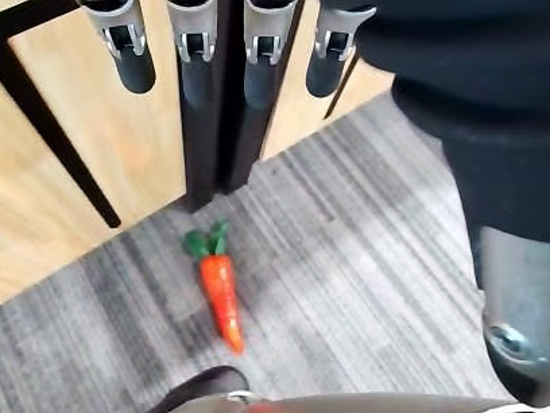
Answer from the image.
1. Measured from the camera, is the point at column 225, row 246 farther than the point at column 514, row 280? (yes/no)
Yes.
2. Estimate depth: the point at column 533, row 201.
About 89 millimetres.
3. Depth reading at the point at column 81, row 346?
About 607 millimetres.
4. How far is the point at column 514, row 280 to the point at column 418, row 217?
About 699 millimetres.
